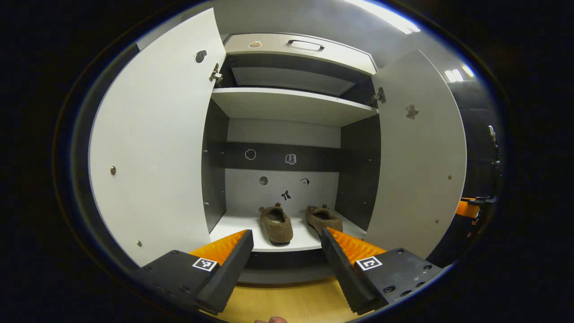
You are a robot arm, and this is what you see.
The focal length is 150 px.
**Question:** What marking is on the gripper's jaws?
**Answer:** Black and white square tags

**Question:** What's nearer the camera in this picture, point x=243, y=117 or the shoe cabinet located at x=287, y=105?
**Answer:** shoe cabinet located at x=287, y=105

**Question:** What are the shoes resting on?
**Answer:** A white cabinet shelf

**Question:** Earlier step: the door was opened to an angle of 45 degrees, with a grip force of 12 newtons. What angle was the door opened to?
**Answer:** 45 degrees

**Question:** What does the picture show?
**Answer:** A fisheye view of a gripper with orange and black jaws in front of an open white cabinet with a pair of brown shoes inside.

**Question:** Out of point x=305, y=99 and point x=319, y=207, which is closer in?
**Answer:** point x=305, y=99

